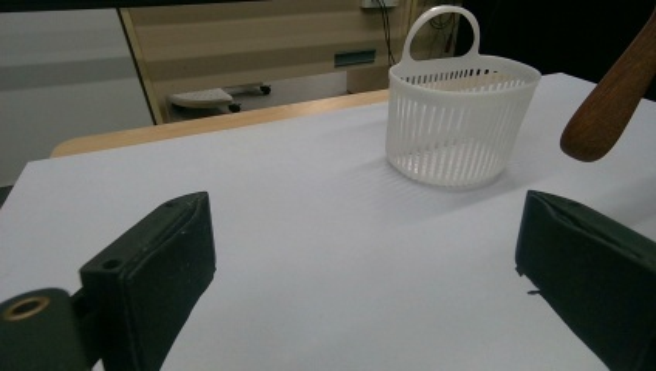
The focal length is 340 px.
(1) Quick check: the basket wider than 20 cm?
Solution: no
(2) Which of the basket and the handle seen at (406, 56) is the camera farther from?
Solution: the handle
